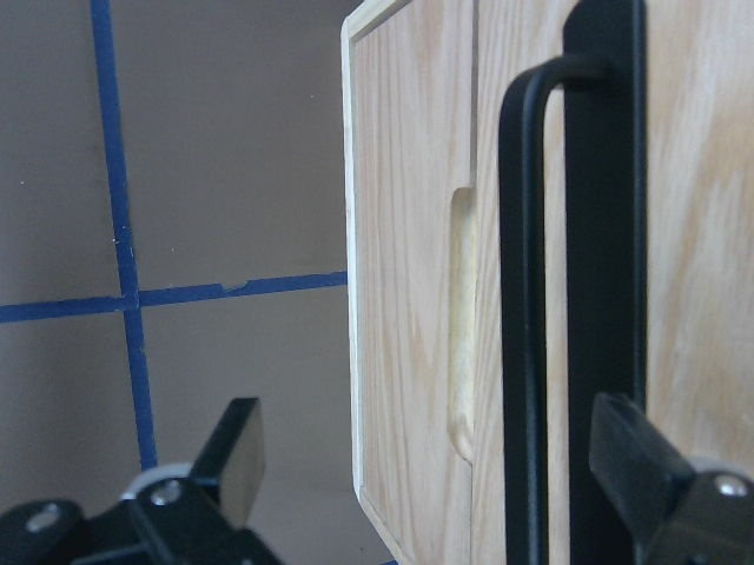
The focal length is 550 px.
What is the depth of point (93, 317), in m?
0.331
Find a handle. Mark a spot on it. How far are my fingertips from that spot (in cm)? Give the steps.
Where the fingertips would meet: pixel (426, 414), depth ≈ 15.9 cm
Handle: pixel (601, 67), depth ≈ 14.9 cm
Forward = object depth - fingertip depth = 14.9 - 15.9 = -1.0 cm
Right of the fingertips ≈ 4.7 cm
Down from the fingertips ≈ -9.6 cm
Straight-line distance = sqrt(forward^2 + right^2 + down^2) = sqrt((-1.0)^2 + 4.7^2 + (-9.6)^2) = 10.7 cm
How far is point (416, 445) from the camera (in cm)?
30.4
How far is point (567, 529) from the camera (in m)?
0.181
